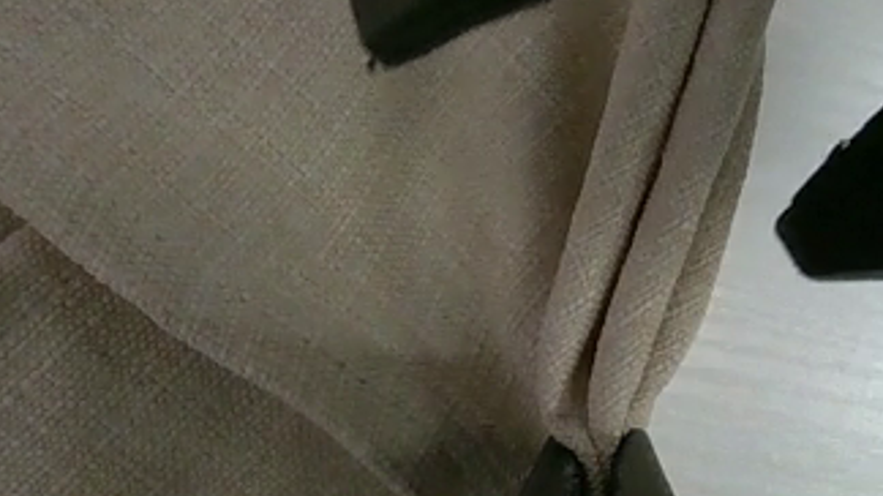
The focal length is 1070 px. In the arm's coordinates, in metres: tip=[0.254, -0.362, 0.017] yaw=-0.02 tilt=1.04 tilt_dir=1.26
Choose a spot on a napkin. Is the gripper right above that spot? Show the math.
Napkin: at (126, 74)
Spot straight below the gripper: (568, 456)
Error right in the picture ≈ -0.061 m
Error up in the picture ≈ 0.048 m
Picture right, in the arm's axes = (cos(yaw), sin(yaw)) = (cos(-0.02), sin(-0.02)) = (1.000, -0.020)
Picture up, in the arm's axes = (-sin(yaw), cos(yaw)) = (0.020, 1.000)
Move = error right × picture right + error up × picture up = -0.061 × (1.000, -0.020) + 0.048 × (0.020, 1.000) = (-0.060, 0.049) m
New position = tip + move = (0.254, -0.362) + (-0.060, 0.049) = (0.194, -0.313) m
Distance to move = √((-0.060)² + 0.049²) = 0.077 m
Lined up (within 0.02 m)? 0.077 ≥ 0.02, so no
